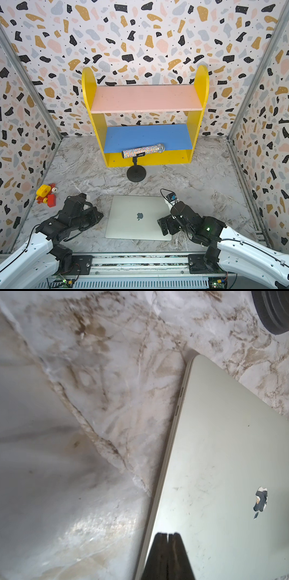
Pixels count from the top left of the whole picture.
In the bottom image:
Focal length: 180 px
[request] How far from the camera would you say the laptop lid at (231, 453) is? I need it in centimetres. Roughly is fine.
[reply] 18cm.
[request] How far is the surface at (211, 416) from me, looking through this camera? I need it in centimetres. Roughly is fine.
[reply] I'd estimate 16cm.
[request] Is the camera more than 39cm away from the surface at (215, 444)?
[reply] no
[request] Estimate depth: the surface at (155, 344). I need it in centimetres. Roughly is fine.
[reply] Looks like 14cm.
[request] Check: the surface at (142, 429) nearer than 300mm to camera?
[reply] yes
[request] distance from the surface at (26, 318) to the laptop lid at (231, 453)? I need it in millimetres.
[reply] Roughly 184mm.
